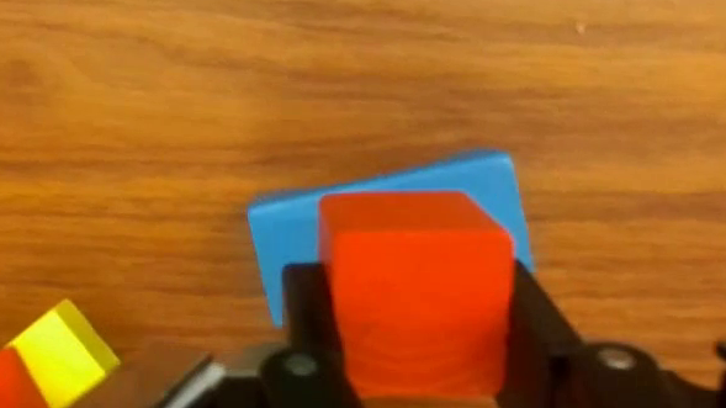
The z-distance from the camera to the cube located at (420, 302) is 150 mm.
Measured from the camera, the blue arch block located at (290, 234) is 196 mm away.
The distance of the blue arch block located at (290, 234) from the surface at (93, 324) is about 67 mm.
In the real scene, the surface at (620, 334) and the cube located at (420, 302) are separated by 98 mm, point to point.
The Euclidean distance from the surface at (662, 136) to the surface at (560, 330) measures 98 mm.
